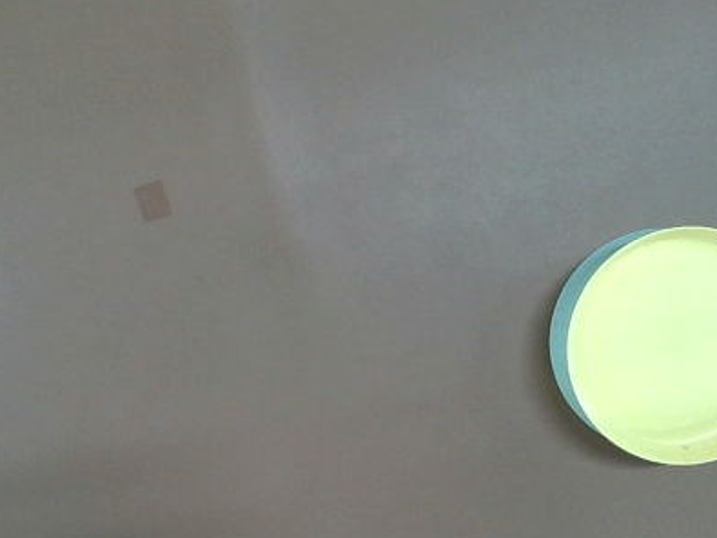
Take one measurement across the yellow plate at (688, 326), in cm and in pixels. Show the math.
Actual size: about 18.8 cm
Edges: (687, 228), (687, 464)
Size in the image = 464 - 228 = 236 px
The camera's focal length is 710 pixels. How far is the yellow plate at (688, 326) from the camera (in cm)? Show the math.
Depth = focal length * actual size / size in the image = 710 * 18.8 / 236 = 56.6 cm
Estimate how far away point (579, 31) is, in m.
0.559
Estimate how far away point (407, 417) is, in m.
0.582
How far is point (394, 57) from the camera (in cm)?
56.3
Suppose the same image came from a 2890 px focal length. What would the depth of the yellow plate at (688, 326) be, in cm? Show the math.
Depth = focal length * actual size / size in the image = 2890 * 18.8 / 236 = 230.2 cm
